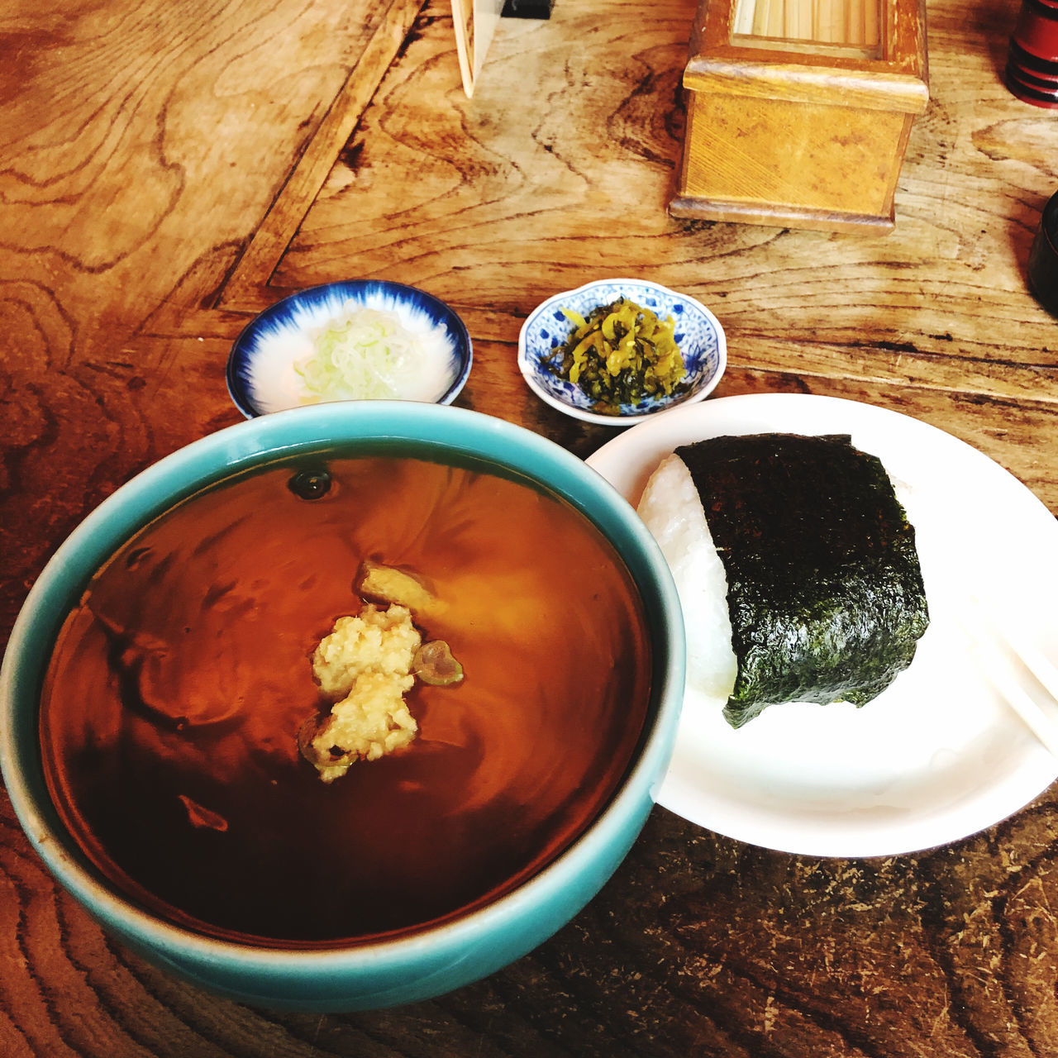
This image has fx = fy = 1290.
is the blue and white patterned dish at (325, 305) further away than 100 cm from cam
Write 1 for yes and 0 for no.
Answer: 0
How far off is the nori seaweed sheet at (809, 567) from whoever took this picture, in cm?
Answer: 41.2
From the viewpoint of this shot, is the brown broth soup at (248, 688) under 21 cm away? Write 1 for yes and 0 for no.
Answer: 0
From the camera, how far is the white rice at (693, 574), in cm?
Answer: 42.0
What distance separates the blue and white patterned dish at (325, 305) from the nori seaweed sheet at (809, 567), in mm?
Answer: 222
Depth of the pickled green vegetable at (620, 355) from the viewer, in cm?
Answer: 50.0
